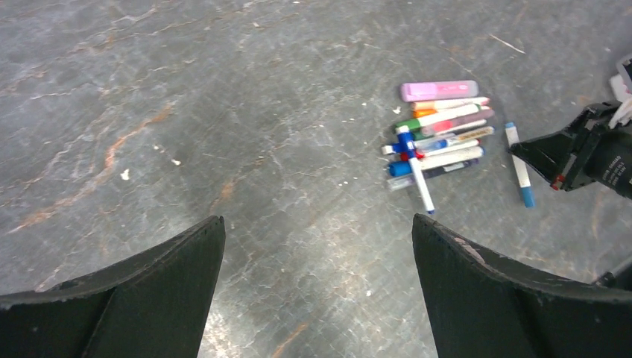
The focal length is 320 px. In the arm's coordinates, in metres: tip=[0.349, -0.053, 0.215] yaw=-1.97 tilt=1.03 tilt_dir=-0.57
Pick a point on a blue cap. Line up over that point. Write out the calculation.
Blue cap: pixel (528, 193)
Going straight down, the gripper lands at: (267, 220)
Gap right in the picture ≈ 0.367 m
Gap up in the picture ≈ 0.035 m
Picture right, in the arm's axes = (cos(yaw), sin(yaw)) = (cos(-1.97), sin(-1.97)) = (-0.389, -0.921)
Picture up, in the arm's axes = (-sin(yaw), cos(yaw)) = (0.921, -0.389)
Move = gap right × picture right + gap up × picture up = 0.367 × (-0.389, -0.921) + 0.035 × (0.921, -0.389) = (-0.111, -0.352) m
Goal = tip + move = (0.349, -0.053) + (-0.111, -0.352) = (0.238, -0.405) m
Length of the move = √((-0.111)² + (-0.352)²) = 0.369 m
Already lined up (within 0.02 m)? 0.369 ≥ 0.02, so no
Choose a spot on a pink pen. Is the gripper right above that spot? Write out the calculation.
Pink pen: pixel (428, 91)
Going straight down, the gripper lands at: (267, 220)
Gap right in the picture ≈ 0.199 m
Gap up in the picture ≈ 0.160 m
Picture right, in the arm's axes = (cos(yaw), sin(yaw)) = (cos(-1.97), sin(-1.97)) = (-0.389, -0.921)
Picture up, in the arm's axes = (-sin(yaw), cos(yaw)) = (0.921, -0.389)
Move = gap right × picture right + gap up × picture up = 0.199 × (-0.389, -0.921) + 0.160 × (0.921, -0.389) = (0.070, -0.246) m
Goal = tip + move = (0.349, -0.053) + (0.070, -0.246) = (0.419, -0.299) m
Length of the move = √(0.070² + (-0.246)²) = 0.256 m
Lined up (within 0.02 m)? 0.256 ≥ 0.02, so no
